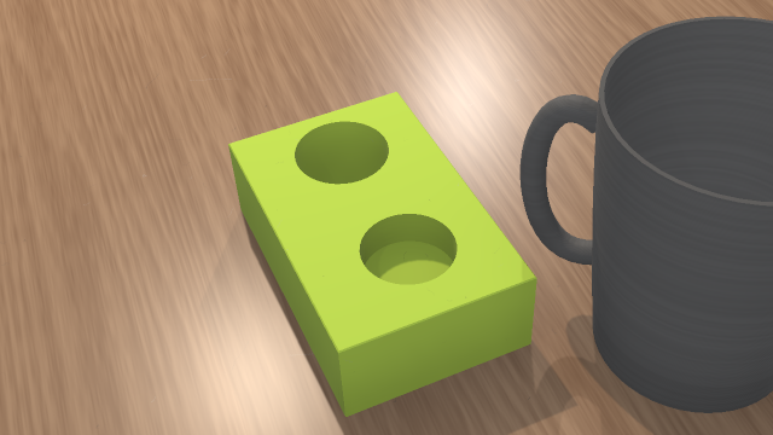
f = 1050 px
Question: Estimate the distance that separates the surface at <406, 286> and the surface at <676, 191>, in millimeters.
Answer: 115 mm

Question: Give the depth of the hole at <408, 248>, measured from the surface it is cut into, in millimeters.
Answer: 16 mm

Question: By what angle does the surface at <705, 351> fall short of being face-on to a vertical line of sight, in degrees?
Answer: 85 deg

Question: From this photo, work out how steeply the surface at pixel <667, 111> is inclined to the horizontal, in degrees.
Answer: 86 deg

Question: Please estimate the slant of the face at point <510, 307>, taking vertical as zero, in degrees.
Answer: 0 deg

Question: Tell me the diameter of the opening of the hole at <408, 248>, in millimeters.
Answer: 38 mm

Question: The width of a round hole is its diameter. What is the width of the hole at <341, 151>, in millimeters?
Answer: 40 mm

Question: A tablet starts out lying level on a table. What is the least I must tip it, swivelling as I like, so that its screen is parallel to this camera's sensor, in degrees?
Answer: 45 deg

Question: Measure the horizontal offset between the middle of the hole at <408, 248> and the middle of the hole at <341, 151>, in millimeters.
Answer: 63 mm

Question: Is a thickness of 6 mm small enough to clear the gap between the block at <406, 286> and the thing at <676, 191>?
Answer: yes

